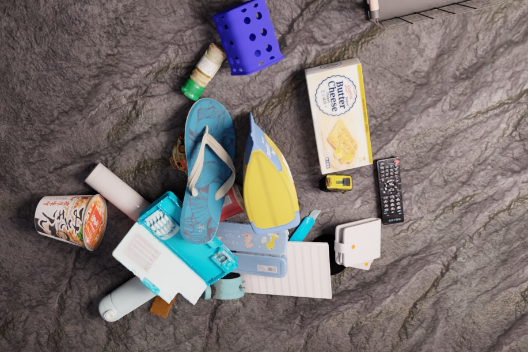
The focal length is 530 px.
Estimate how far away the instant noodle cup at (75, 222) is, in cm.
115.4
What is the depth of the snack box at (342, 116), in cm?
104.0
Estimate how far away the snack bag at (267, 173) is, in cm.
104.6
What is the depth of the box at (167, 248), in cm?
111.9
